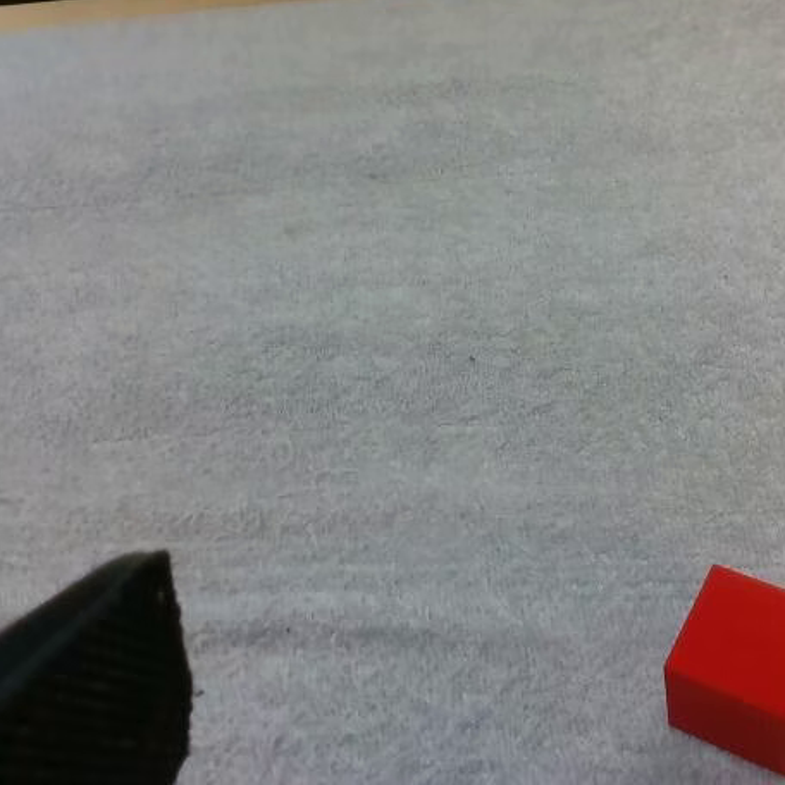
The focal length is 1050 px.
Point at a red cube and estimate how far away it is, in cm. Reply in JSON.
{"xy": [747, 665], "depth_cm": 30.1}
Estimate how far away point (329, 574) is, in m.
0.382
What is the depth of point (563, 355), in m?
0.440
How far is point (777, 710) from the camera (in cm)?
29.1
